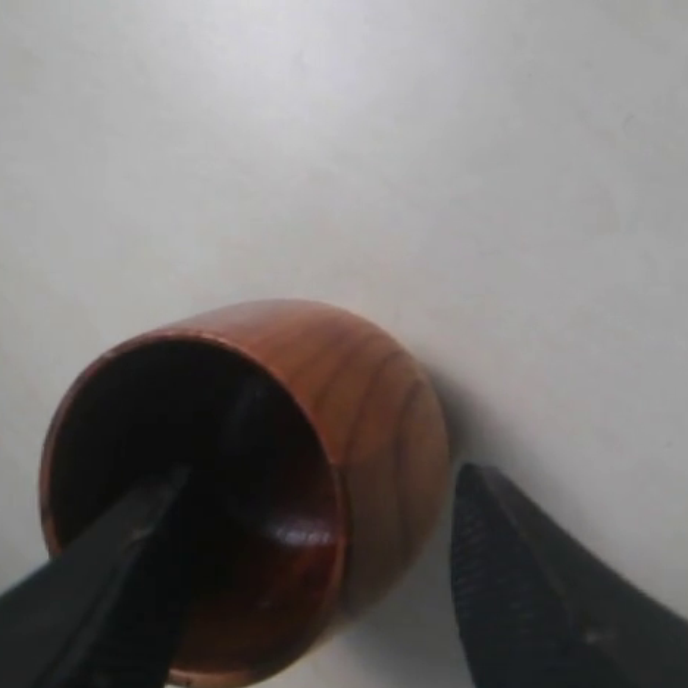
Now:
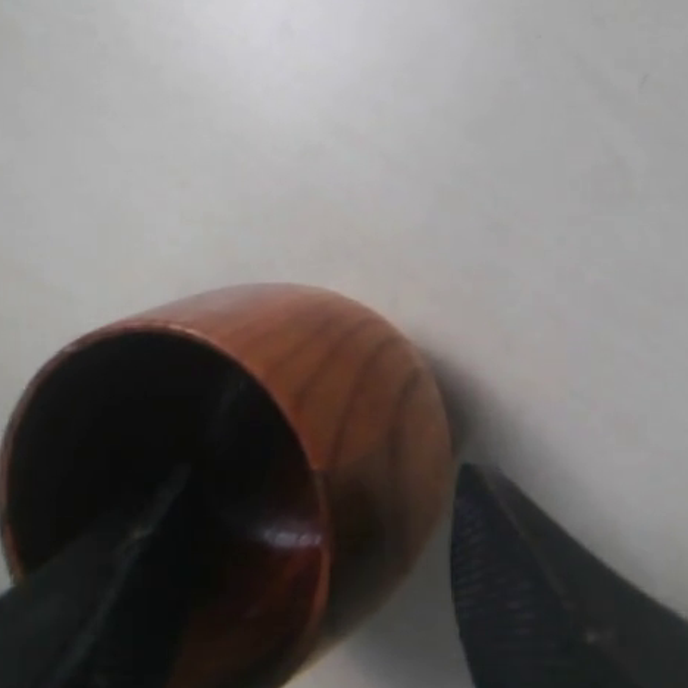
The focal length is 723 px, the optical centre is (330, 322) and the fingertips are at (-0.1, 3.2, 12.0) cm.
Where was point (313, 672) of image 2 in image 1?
[314, 661]
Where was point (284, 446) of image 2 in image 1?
[300, 445]
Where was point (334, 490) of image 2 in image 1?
[349, 482]
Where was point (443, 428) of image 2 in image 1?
[442, 437]
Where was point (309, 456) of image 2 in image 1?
[327, 452]
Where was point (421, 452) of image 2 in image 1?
[421, 458]
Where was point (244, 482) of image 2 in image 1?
[256, 485]
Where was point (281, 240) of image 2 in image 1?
[291, 261]
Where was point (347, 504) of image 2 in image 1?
[358, 499]
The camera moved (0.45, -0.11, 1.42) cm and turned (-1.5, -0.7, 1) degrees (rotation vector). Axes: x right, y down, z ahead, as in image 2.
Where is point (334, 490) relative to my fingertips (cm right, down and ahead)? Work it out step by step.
Same point in image 1: (349, 482)
Lens distortion: small
With the camera's turn undone = (349, 482) rotated by (1.5, 0.7, -1) degrees = (360, 462)
Disparity in y = 462 - 490 = -28 px
Pixels from centre = 462 - 322 = 140 px
Depth = (focal length * move down - pixels from centre * move ahead) / disparity = (723 * (-0.11) - 140 * 1.42) / (-28) = (-79.53 - 198.8) / (-28) = -278.33 / (-28) = 9.9 cm
Right of the camera = (x - centre x) * depth / focal length = (334 - 330) * 9.9 / 723 = 0.1 cm
Down from the camera = (y - centre y) * depth / focal length = (490 - 322) * 9.9 / 723 = 2.3 cm
From the fingertips = (right, down, depth) - fingertips = (0.1, 2.3, 9.9) - (-0.1, 3.2, 12.0) = (0.2, -0.9, -2.1) cm
Between the fingers? maybe
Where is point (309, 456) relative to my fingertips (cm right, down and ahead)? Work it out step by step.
Same point in image 1: (327, 452)
Lens distortion: small
With the camera's turn undone = (327, 452) rotated by (1.5, 0.7, -1) degrees = (338, 433)
Disparity in x = 338 - 309 = 29 px
Pixels from centre = 338 - 330 = 8 px
Depth = (focal length * move right - pixels from centre * move ahead) / disparity = (723 * 0.45 - 8 * 1.42) / 29 = (325.35 - 11.36) / 29 = 313.99 / 29 = 10.8 cm
Right of the camera = (x - centre x) * depth / focal length = (309 - 330) * 10.8 / 723 = -0.3 cm
Down from the camera = (y - centre y) * depth / focal length = (456 - 322) * 10.8 / 723 = 2.0 cm
From the fingertips = (right, down, depth) - fingertips = (-0.3, 2.0, 10.8) - (-0.1, 3.2, 12.0) = (-0.2, -1.2, -1.2) cm
Between the fingers? maybe
